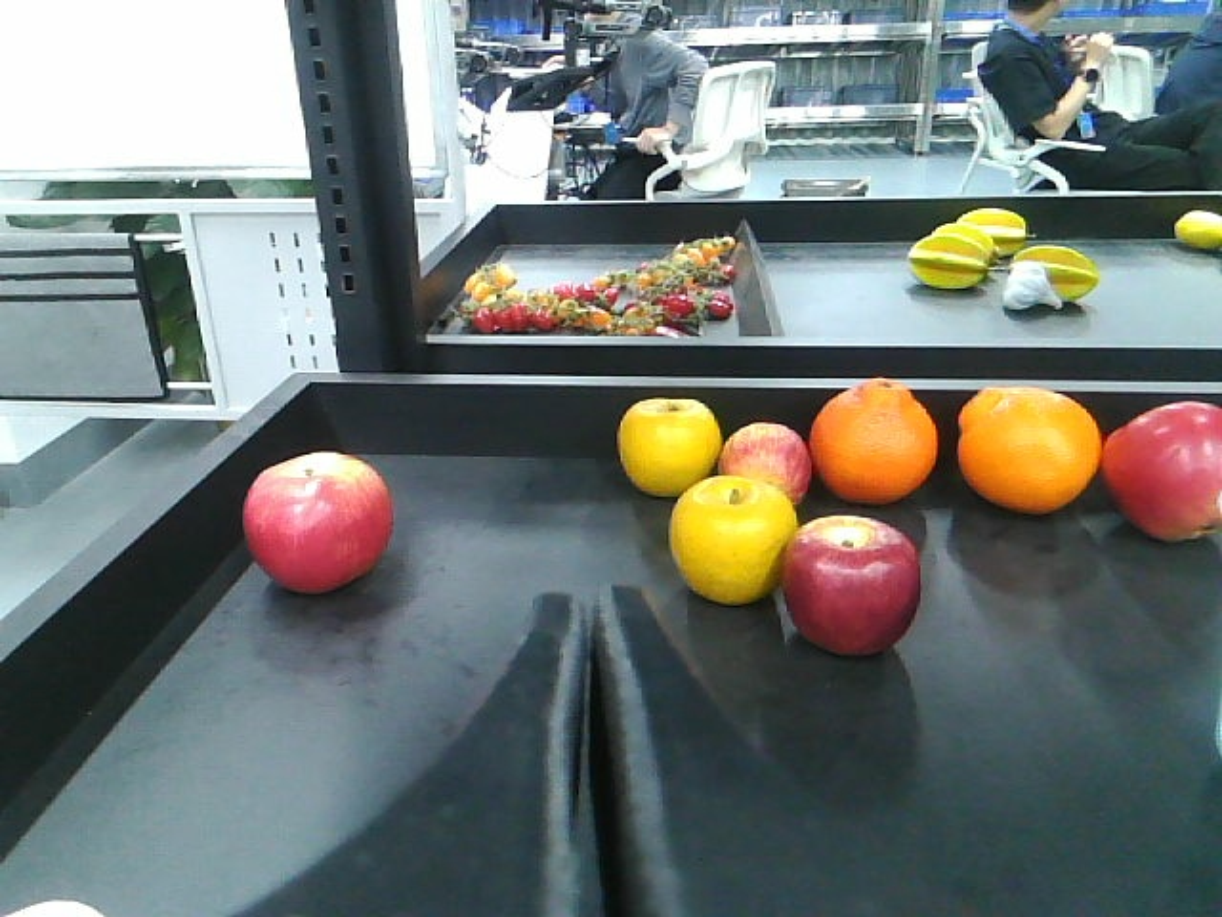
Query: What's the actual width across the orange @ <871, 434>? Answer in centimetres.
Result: 9.3 cm.
